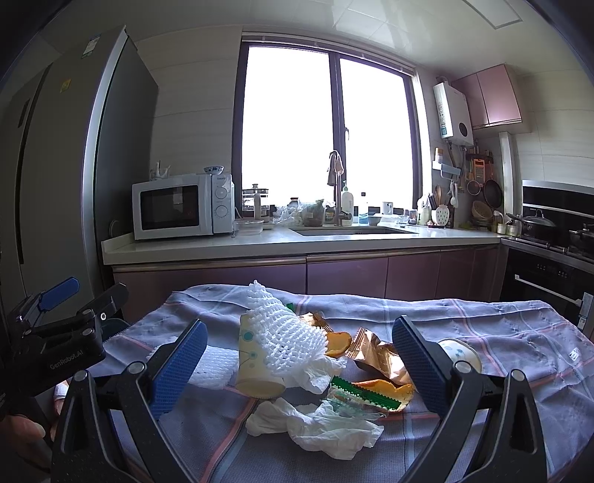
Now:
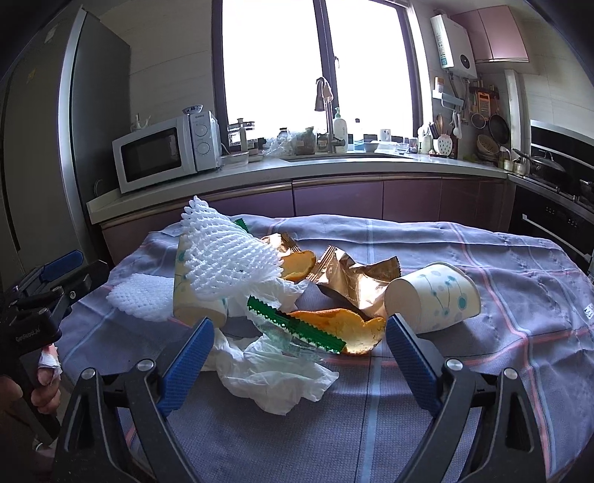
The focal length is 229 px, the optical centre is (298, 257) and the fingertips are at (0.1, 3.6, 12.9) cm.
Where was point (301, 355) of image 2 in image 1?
[356, 416]
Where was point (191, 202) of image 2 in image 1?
[252, 285]
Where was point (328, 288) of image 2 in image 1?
[364, 364]
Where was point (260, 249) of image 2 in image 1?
[313, 333]
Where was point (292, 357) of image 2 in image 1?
[349, 418]
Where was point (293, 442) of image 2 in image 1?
[356, 478]
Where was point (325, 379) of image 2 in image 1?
[376, 431]
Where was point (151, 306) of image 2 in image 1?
[206, 375]
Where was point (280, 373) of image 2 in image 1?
[347, 430]
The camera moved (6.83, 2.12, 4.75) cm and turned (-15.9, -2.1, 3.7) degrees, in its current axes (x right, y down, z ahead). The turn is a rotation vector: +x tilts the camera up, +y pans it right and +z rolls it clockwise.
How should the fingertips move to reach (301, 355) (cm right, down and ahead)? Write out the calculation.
Same point in image 1: (356, 416)
Lens distortion: too large to triangulate
Depth ≈ 15.7 cm
Right of the camera ≈ 0.2 cm
Down from the camera ≈ 7.2 cm
Offset = (right, down, depth) - fingertips = (0.2, 7.2, 15.7) - (0.1, 3.6, 12.9) = (0.1, 3.6, 2.8) cm
If I closed now, would that point be between the fingertips? no
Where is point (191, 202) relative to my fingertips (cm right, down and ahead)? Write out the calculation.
Same point in image 1: (252, 285)
Lens distortion: too large to triangulate
Depth ≈ 21.8 cm
Right of the camera ≈ -11.3 cm
Down from the camera ≈ -5.8 cm
Offset = (right, down, depth) - fingertips = (-11.3, -5.8, 21.8) - (0.1, 3.6, 12.9) = (-11.4, -9.4, 8.9) cm
If I closed now, would that point be between the fingertips? no
